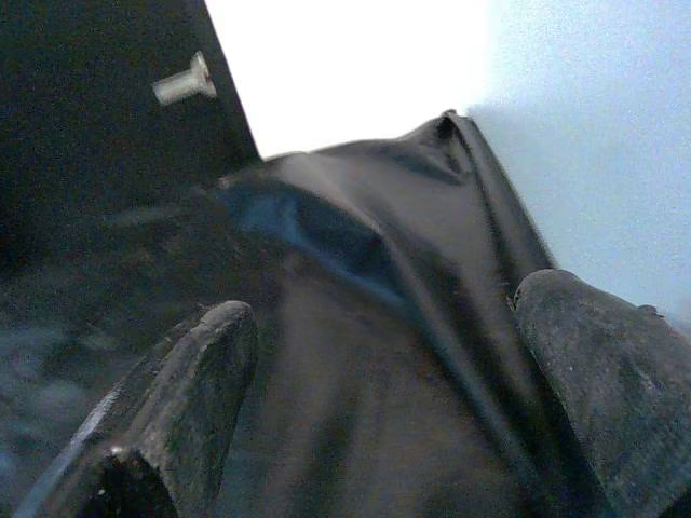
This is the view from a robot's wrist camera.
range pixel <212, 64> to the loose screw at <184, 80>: 7.2 cm.
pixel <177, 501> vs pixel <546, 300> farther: Pixel <546, 300>.
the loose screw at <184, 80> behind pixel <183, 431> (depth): 70.7 cm.
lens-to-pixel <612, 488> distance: 7.1 cm.
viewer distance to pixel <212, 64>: 73.7 cm.
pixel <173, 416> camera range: 6.5 cm.
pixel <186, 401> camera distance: 6.8 cm.
